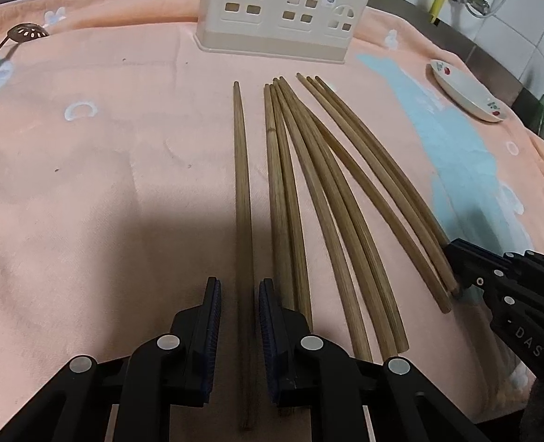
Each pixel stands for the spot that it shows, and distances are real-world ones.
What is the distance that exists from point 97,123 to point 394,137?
9.92 inches

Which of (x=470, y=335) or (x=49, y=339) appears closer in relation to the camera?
(x=49, y=339)

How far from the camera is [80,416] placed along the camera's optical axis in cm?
4.1

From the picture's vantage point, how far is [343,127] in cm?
22.6

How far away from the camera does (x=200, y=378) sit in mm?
64

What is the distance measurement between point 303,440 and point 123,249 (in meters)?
0.12

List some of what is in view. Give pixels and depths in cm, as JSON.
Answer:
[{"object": "cream utensil holder", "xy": [284, 21], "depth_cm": 25.2}, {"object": "metal slotted spoon", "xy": [25, 33], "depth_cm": 18.2}, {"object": "peach towel", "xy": [51, 193], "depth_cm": 12.3}]

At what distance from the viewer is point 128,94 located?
0.18 metres

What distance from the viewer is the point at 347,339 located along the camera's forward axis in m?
0.13

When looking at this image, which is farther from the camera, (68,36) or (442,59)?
(442,59)

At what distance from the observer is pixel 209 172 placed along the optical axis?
16.2 centimetres

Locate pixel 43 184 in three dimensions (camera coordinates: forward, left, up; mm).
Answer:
(124, 128, 21)

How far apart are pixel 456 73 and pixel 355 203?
53.9 centimetres

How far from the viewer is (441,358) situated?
0.13 metres

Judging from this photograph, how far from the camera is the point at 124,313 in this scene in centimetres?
10.6

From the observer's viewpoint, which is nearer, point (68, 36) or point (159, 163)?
point (159, 163)

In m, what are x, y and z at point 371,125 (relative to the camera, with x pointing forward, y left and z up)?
(0.250, -0.096, 0.089)

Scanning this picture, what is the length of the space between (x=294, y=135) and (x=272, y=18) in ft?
0.51
